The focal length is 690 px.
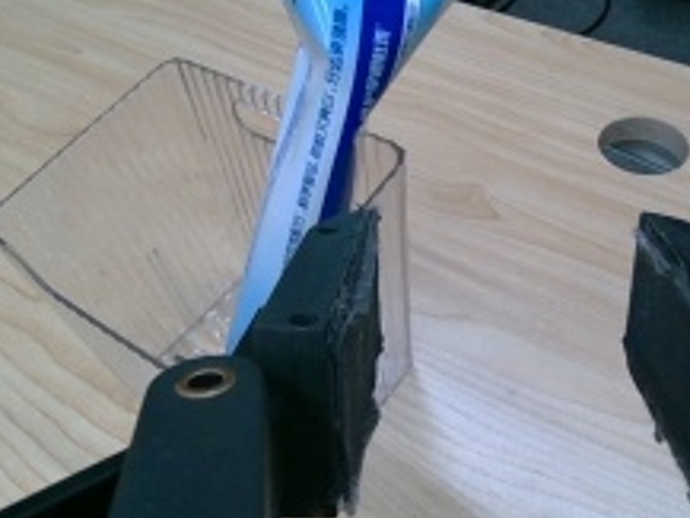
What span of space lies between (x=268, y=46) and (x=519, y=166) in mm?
208

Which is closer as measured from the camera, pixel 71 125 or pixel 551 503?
pixel 551 503

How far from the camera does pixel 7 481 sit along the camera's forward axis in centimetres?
29.6

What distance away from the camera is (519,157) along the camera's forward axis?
1.216 feet

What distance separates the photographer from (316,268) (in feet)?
0.288

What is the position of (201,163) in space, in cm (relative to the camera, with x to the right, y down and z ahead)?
(-5.7, -3.9, 29.4)

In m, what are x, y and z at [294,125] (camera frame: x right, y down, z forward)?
(-0.014, -0.038, 0.198)

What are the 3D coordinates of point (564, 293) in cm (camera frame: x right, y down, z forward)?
(10.1, 1.6, 30.8)

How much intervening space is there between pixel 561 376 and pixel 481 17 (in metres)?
0.286

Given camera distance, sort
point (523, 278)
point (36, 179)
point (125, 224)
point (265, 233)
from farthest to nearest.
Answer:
1. point (523, 278)
2. point (125, 224)
3. point (36, 179)
4. point (265, 233)

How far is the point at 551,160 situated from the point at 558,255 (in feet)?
0.225

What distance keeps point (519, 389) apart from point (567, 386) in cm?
2.0

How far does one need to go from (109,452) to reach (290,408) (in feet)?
0.806

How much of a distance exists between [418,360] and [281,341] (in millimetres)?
230

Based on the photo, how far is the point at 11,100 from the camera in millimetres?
477

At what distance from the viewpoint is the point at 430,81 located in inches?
16.83

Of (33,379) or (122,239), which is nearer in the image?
(122,239)

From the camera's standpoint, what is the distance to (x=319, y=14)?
16.6 cm

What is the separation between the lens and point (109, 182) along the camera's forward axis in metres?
0.265

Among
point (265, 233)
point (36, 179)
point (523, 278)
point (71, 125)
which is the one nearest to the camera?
point (265, 233)

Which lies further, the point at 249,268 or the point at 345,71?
the point at 249,268

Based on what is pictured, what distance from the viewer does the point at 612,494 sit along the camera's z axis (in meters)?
0.247

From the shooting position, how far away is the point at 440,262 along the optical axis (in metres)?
0.332
